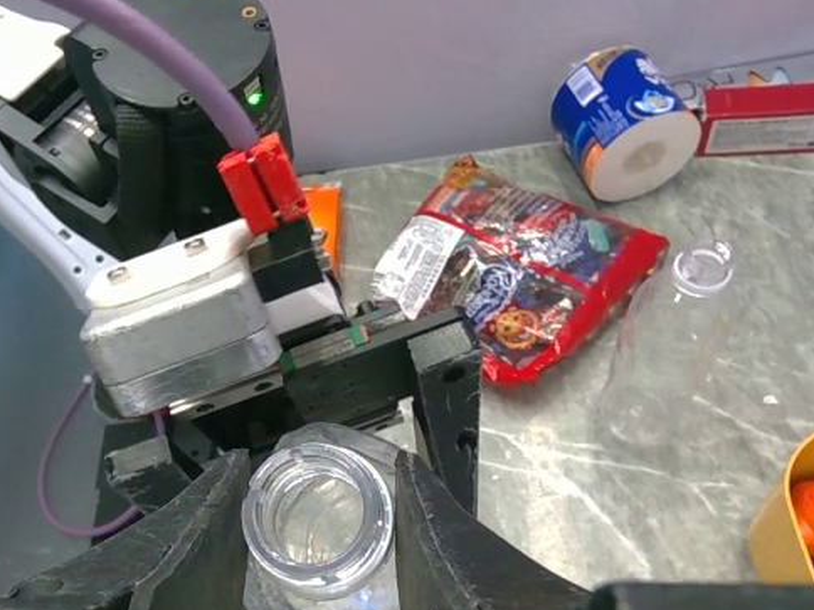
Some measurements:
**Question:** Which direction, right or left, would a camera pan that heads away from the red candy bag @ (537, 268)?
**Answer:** Left

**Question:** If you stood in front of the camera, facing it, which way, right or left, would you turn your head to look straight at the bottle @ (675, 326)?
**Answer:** Left

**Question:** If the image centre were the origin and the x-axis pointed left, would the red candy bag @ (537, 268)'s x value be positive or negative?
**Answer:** Negative

